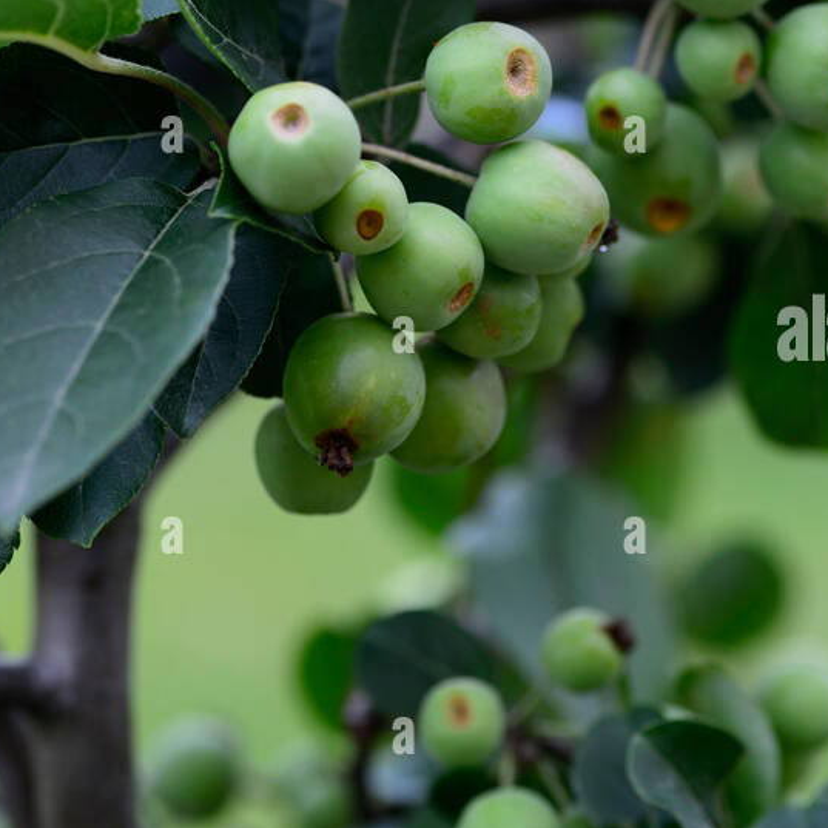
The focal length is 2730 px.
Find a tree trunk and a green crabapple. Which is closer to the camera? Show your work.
Tree trunk: at (87, 739), depth ~ 51.5 cm
Green crabapple: at (350, 390), depth ~ 39.2 cm
Compare the depths: 39.2 < 51.5
Closer: green crabapple
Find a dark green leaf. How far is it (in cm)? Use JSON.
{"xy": [73, 333], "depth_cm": 37.0}
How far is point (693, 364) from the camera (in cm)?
66.2
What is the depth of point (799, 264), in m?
0.524
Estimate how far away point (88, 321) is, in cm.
37.2
